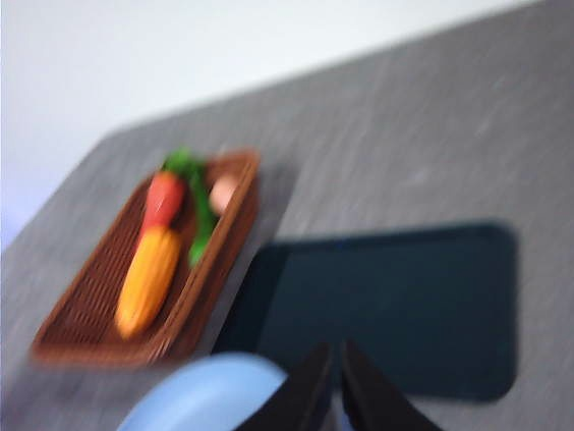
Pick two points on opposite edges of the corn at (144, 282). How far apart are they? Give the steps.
Actual span: about 4.4 cm
Edges: (126, 277), (167, 290)
Span in pixels = sqrt((167 - 126)^2 + (290 - 277)^2) = 43 px
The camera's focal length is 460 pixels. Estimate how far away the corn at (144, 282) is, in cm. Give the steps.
Distance from the camera = focal length * actual span / span in pixels = 460 * 4.4 / 43 = 47.1 cm
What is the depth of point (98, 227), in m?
0.729
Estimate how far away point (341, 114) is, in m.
0.642
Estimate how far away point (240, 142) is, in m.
0.720
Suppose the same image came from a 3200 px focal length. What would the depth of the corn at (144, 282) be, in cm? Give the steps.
Distance from the camera = focal length * actual span / span in pixels = 3200 * 4.4 / 43 = 327.4 cm
